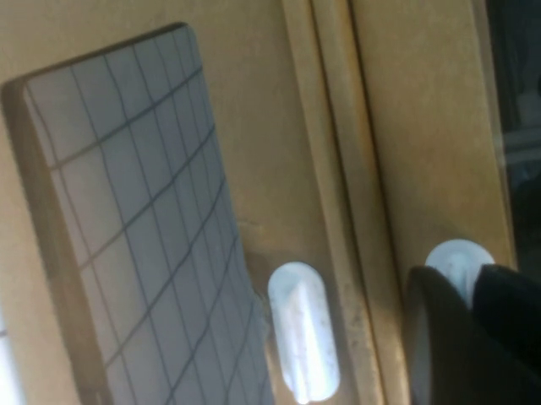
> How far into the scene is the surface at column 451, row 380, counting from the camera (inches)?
Somewhere near 3.0 inches.
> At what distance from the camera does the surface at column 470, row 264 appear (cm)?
Estimated at 11.3 centimetres.
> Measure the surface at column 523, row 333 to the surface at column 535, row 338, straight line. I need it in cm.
About 0.3 centimetres apart.
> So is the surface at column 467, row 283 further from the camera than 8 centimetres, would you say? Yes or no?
Yes
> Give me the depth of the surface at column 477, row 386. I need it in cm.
The camera is 7.4 centimetres from the surface at column 477, row 386.
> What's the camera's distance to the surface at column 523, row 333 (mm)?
Close to 88 millimetres.
